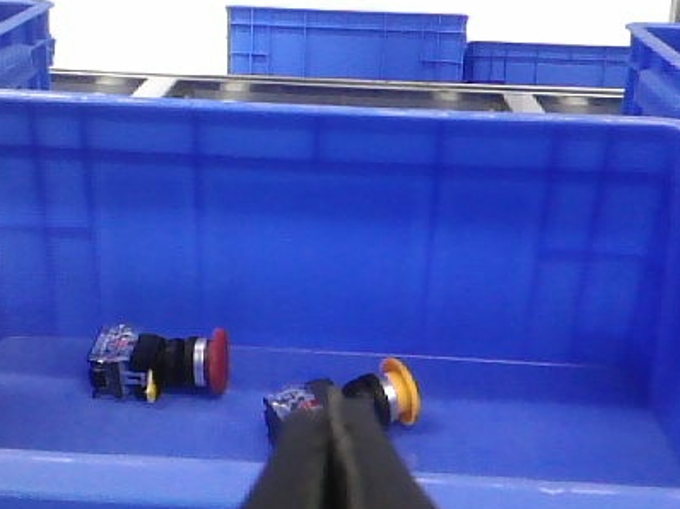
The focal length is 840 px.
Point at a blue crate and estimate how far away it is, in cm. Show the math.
Position in the image: (272, 40)
Opposite edges: (230, 40), (464, 48)
Span in pixels = sqrt((464 - 230)^2 + (48 - 40)^2) = 234 px
Real span: about 41.7 cm
Depth = focal length * real span / span in pixels = 840 * 41.7 / 234 = 149.7 cm
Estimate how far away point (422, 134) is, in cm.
47.5
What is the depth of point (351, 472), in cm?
9.2
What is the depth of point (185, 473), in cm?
19.3
